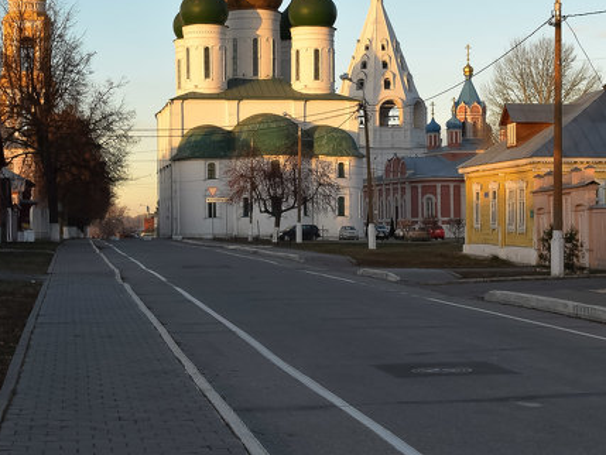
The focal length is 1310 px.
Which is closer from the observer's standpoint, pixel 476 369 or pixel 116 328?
pixel 476 369

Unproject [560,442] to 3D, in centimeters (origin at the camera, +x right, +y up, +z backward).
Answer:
(190, -159, -961)

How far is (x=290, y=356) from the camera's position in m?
16.0

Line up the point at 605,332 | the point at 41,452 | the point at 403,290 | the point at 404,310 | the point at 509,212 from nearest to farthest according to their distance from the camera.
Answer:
1. the point at 41,452
2. the point at 605,332
3. the point at 404,310
4. the point at 403,290
5. the point at 509,212

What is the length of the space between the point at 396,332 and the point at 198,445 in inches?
354

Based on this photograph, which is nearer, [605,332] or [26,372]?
[26,372]

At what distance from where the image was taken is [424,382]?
1326 centimetres

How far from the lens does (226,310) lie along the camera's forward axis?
23880 millimetres

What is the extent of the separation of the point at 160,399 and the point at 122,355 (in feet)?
13.7

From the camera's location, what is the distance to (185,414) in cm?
1144

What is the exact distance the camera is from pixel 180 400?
40.5 feet

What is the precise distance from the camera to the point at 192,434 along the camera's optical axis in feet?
34.1

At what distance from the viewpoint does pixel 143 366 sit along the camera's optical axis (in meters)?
15.2

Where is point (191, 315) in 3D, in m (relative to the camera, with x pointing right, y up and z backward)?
(-1.89, -1.50, -22.76)

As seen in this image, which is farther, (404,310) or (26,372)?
(404,310)

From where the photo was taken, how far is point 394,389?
12.8m

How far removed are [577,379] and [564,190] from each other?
87.1 ft

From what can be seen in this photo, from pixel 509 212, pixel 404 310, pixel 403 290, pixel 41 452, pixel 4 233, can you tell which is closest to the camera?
pixel 41 452

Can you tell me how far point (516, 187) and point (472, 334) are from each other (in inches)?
1051

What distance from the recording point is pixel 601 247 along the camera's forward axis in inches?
1455

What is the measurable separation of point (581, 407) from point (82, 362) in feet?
22.0

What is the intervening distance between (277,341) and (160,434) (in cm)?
755

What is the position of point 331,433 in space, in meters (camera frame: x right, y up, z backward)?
(0.23, -1.61, -10.36)
